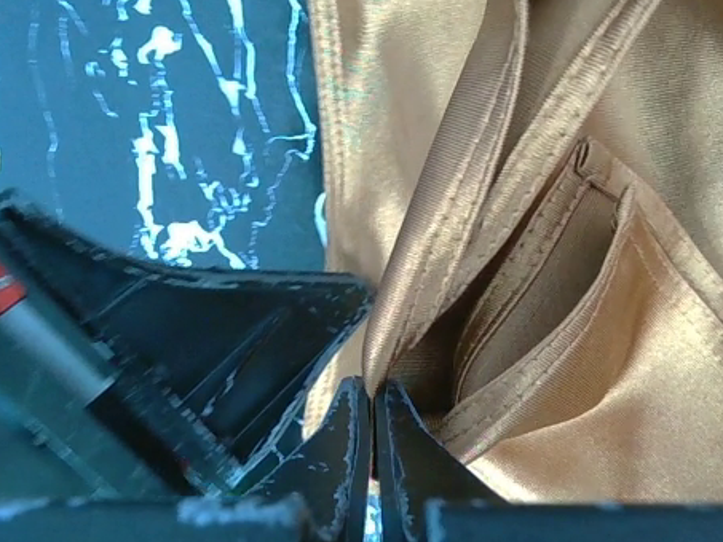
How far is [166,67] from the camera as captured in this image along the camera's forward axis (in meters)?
0.244

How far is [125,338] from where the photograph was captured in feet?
0.530

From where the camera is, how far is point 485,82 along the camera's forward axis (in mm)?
133

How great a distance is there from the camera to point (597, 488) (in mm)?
190

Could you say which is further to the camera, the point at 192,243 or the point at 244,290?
the point at 192,243

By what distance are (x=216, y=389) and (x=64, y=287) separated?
0.050m

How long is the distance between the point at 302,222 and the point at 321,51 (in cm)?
6.3

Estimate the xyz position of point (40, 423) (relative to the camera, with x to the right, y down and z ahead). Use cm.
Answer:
(-7.4, 3.5, 14.3)

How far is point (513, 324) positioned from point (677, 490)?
0.074 m

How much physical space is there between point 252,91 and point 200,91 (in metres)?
0.025

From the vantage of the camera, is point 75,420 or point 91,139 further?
point 91,139

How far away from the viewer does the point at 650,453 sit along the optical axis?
0.593 ft

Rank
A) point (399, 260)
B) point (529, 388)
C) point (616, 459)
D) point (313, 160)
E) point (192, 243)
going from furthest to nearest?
point (192, 243) > point (313, 160) > point (616, 459) > point (529, 388) > point (399, 260)

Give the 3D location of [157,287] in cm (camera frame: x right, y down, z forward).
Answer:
(-5.4, 0.5, 16.9)

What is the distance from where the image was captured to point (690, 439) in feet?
0.574

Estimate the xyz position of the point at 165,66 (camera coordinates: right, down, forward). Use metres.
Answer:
(-0.074, -0.078, 0.244)

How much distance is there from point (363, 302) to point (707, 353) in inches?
4.22

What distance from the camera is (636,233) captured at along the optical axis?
16.6 cm

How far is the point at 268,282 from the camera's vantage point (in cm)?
19.3

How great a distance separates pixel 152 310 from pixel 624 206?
0.129 m

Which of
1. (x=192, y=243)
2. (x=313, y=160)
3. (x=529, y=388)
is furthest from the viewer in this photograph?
(x=192, y=243)

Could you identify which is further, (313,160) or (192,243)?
(192,243)

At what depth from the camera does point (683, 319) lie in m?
0.167
